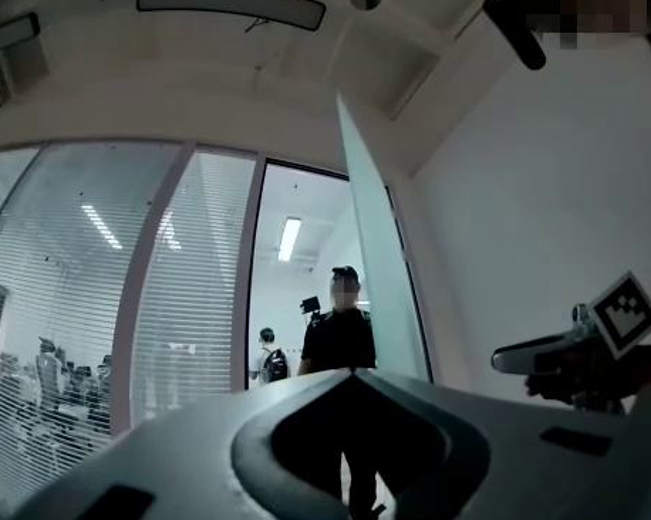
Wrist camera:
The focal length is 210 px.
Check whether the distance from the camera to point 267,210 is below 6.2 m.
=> Yes.
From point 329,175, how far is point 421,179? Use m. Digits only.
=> 0.74
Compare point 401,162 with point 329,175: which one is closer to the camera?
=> point 329,175
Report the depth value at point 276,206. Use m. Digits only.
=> 3.22
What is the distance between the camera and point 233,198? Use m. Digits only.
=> 1.05
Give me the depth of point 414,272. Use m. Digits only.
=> 1.18
